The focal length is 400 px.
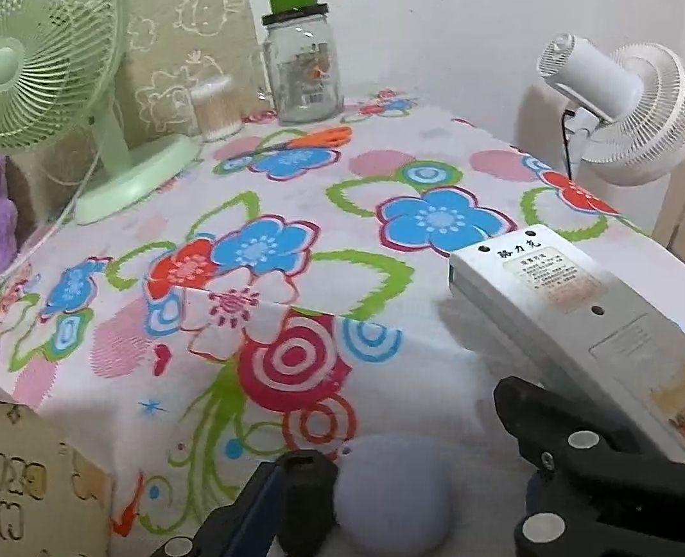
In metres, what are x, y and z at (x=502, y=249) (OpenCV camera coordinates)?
(0.055, -0.012, 0.131)

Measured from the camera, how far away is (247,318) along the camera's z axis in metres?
0.197

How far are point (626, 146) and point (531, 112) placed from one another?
237mm

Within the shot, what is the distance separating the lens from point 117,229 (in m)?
0.332

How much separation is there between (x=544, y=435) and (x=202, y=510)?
4.83 inches

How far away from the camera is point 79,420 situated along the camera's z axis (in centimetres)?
16.9

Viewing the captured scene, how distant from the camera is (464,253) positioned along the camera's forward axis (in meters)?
0.132

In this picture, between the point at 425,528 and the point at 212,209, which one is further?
the point at 212,209

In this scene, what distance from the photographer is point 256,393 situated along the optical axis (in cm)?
16.0

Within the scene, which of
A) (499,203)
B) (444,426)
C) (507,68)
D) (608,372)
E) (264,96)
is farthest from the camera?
(507,68)

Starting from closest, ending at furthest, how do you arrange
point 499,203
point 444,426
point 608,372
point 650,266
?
point 608,372, point 444,426, point 650,266, point 499,203

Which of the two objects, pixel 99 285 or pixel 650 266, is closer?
pixel 650 266

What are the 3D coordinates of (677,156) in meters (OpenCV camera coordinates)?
(0.474, -0.219, 0.412)

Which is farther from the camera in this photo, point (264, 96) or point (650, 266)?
point (264, 96)

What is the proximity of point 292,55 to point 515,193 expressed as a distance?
0.289 metres

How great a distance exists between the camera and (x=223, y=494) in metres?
0.128

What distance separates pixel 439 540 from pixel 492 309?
77mm

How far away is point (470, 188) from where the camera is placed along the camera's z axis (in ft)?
0.861

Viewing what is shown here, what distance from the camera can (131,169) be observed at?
15.70 inches

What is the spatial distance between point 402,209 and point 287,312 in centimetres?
10.5

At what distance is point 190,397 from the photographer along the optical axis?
0.543 ft

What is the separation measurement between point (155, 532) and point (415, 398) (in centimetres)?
11.9

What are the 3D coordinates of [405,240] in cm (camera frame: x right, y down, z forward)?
(3.5, -2.2, 22.3)
